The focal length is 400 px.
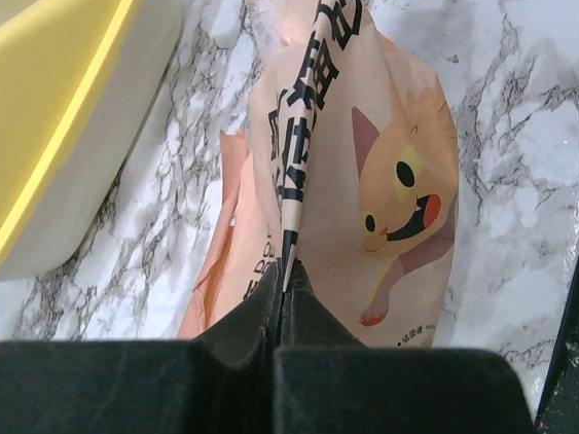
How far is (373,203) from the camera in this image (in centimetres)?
15.1

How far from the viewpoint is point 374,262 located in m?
0.166

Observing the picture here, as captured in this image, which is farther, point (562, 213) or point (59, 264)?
point (59, 264)

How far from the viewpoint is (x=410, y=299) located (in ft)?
0.596

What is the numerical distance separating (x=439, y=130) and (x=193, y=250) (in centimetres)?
22.7

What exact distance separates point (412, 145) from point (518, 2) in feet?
0.713

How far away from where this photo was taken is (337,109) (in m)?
0.134

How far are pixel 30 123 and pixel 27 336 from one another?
209 mm

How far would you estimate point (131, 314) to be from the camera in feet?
1.134

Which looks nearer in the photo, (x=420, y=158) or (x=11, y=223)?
(x=420, y=158)

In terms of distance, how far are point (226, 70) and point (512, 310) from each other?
30.3cm

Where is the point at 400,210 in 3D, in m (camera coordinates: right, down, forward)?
(0.045, -0.003, 0.161)

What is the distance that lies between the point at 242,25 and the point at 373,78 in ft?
0.916

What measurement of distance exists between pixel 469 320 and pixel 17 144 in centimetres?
33.2

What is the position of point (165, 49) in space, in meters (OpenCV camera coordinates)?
(-0.117, -0.157, 0.384)

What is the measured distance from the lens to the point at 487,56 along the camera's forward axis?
287mm

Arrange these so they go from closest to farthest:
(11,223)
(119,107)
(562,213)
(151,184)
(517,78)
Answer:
(562,213) → (517,78) → (11,223) → (119,107) → (151,184)

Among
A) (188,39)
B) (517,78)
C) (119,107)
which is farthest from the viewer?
(188,39)

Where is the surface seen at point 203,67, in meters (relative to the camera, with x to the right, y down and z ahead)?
(-0.081, -0.141, 0.384)

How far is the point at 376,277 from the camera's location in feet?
0.555

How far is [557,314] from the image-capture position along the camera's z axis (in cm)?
23.3

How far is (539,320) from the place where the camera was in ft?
0.774

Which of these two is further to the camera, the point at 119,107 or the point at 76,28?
the point at 119,107
